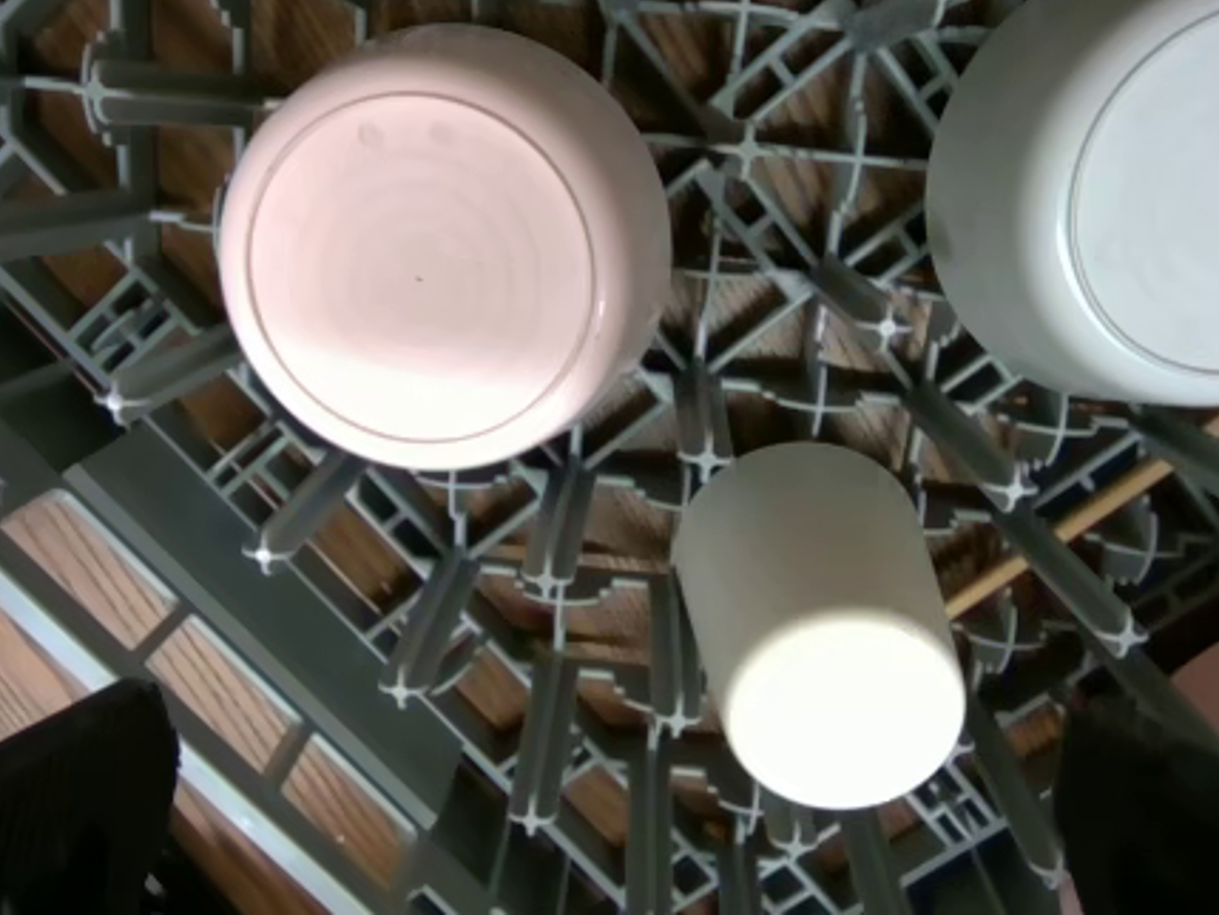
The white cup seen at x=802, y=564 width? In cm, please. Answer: Around 6.1cm, I'd say.
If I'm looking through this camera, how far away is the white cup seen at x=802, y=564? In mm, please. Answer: The camera is 224mm from the white cup seen at x=802, y=564.
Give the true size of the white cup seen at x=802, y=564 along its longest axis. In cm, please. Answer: close to 9.9cm
